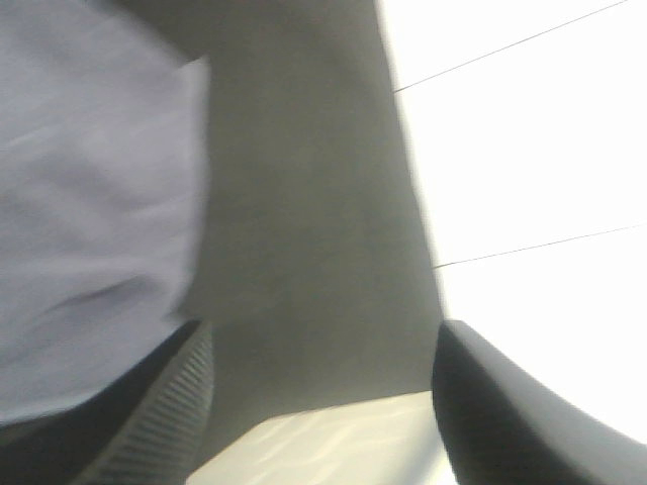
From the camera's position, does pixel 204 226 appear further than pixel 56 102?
Yes

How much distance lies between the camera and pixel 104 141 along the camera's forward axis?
1.222 ft

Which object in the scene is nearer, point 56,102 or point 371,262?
point 56,102

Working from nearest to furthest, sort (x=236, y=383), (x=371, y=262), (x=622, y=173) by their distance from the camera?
(x=236, y=383) → (x=371, y=262) → (x=622, y=173)

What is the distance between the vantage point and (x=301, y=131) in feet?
2.151

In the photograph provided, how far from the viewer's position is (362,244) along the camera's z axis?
2.463 feet

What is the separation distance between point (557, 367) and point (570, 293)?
0.517 feet

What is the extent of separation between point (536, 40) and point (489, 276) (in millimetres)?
489

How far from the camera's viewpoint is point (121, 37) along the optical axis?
40.9cm

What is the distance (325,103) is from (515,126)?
502 mm

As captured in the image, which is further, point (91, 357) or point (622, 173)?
point (622, 173)

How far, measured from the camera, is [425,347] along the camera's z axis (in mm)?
887

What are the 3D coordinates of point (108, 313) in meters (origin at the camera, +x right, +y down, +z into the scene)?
(-0.148, 0.061, 0.351)

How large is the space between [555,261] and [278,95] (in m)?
0.710

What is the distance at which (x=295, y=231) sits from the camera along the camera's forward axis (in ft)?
1.943

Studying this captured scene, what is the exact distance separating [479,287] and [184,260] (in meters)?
0.829

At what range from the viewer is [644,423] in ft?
3.262

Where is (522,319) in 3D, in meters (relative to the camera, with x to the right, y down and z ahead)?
(0.419, 0.201, 1.075)

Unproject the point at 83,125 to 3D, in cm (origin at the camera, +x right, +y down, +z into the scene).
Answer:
(-17.0, -7.0, 36.0)

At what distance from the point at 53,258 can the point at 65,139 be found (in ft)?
0.267

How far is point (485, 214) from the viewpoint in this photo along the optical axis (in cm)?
108.8

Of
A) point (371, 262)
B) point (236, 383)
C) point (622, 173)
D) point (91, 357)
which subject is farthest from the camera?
point (622, 173)

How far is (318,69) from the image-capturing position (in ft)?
2.452
